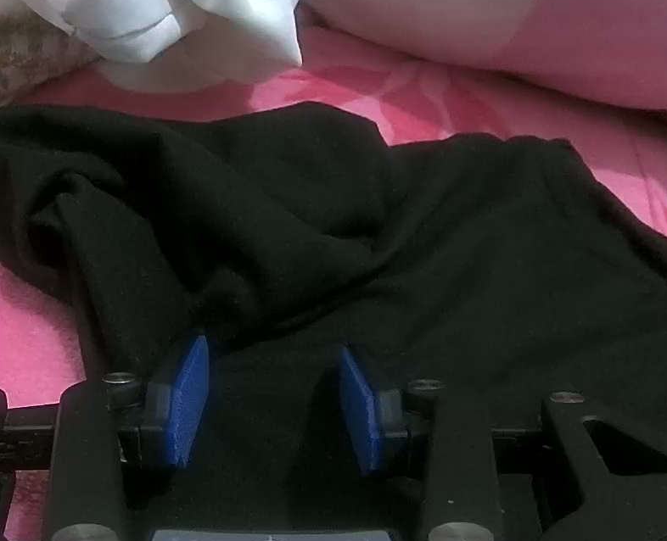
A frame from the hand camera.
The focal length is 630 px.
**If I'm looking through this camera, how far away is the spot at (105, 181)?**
6.0 inches.

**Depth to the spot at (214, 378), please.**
5.3 inches.

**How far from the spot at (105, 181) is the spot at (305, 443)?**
3.2 inches.

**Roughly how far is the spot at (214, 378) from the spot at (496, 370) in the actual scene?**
2.9 inches.

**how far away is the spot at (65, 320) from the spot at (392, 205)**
3.9 inches.

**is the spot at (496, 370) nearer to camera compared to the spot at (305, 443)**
No.

